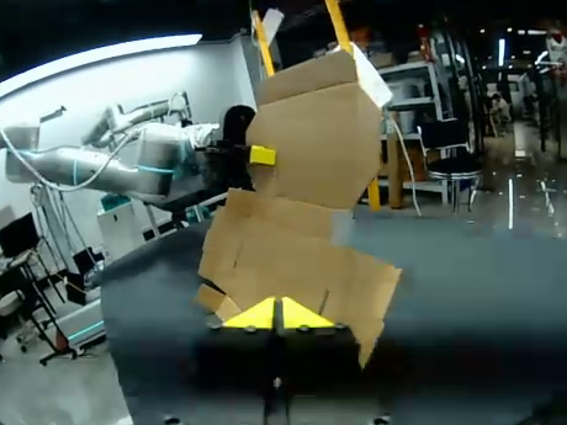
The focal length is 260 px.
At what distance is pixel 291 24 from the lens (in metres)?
3.067

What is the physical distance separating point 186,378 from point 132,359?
0.374ft

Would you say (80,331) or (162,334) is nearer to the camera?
(162,334)

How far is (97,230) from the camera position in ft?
7.930

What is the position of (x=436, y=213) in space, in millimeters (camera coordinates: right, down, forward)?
(1441, 26, 2123)

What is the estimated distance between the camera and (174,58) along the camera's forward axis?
279.5 centimetres

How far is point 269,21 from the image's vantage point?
976 millimetres

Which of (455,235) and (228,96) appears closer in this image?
(455,235)

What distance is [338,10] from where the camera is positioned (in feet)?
1.999

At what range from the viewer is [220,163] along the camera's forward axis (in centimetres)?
43.0

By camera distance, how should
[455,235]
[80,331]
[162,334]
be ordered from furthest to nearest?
1. [80,331]
2. [455,235]
3. [162,334]

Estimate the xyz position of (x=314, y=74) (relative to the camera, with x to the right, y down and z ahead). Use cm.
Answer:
(4.0, -16.9, 28.3)

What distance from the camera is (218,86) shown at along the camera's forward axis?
3.261 m

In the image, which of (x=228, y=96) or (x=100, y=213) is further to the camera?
(x=228, y=96)

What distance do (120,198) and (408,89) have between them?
10.774ft

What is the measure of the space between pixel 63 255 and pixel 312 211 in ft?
6.160

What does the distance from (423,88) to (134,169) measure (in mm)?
2783

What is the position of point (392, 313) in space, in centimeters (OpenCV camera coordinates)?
(15.4, 14.3, 32.2)

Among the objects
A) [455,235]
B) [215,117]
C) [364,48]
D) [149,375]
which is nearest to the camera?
[149,375]

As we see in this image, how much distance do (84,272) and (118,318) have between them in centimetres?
159.1

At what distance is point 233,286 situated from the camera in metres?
0.374

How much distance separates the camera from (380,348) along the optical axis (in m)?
0.273

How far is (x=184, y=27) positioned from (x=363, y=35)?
2466mm
